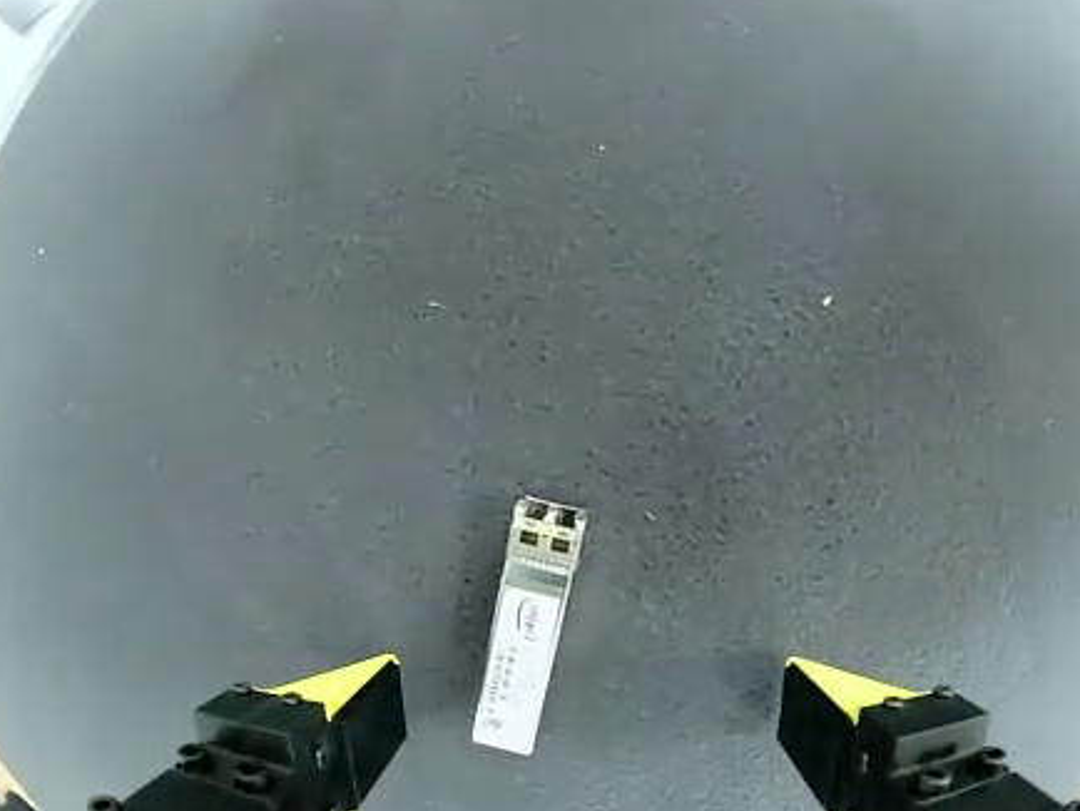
The physical width of the optical module at pixel (526, 665) comes out to 14 millimeters.
The actual distance between the dark speckled mat at pixel (568, 240) and the optical module at pixel (526, 665) is close to 93 millimeters.
Measured from the camera, the optical module at pixel (526, 665) is 104 millimeters away.
